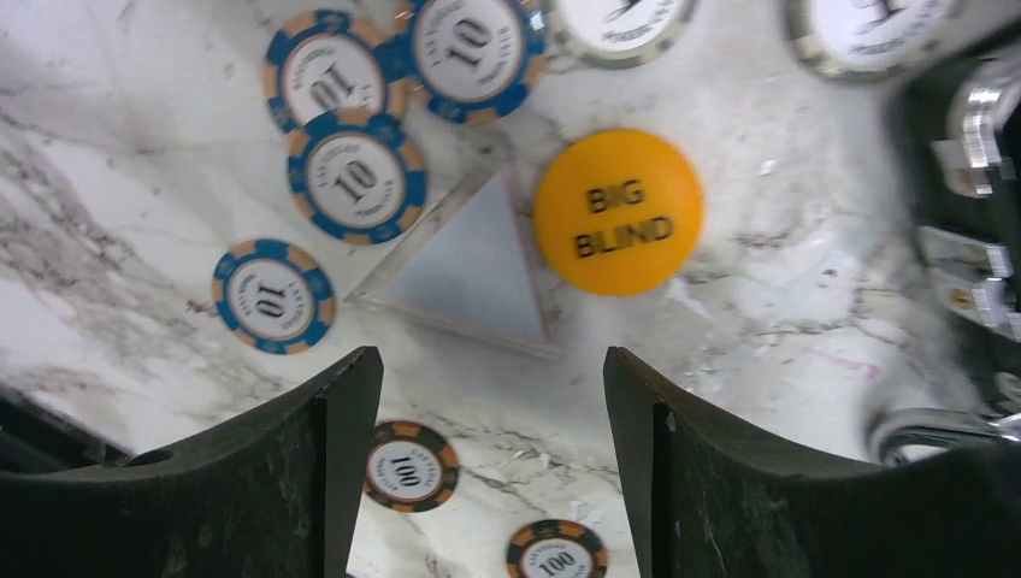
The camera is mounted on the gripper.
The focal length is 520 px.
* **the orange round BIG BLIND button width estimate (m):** 0.048
